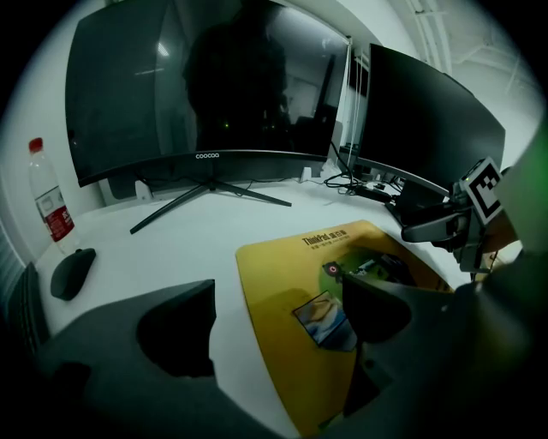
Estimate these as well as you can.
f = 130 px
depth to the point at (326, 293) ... 0.122 m
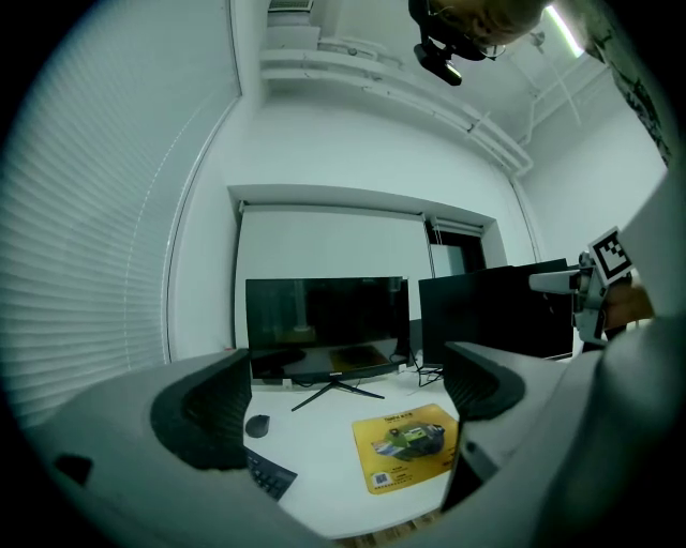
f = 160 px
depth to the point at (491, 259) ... 1.277 m
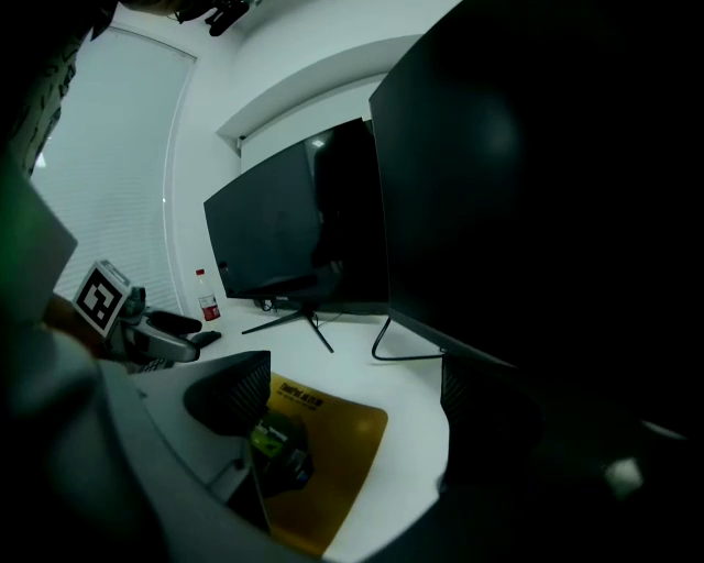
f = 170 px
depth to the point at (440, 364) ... 0.251 m
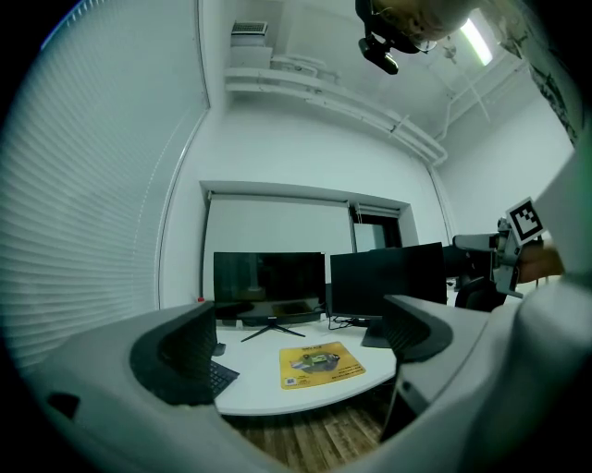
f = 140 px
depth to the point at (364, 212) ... 1.417 m
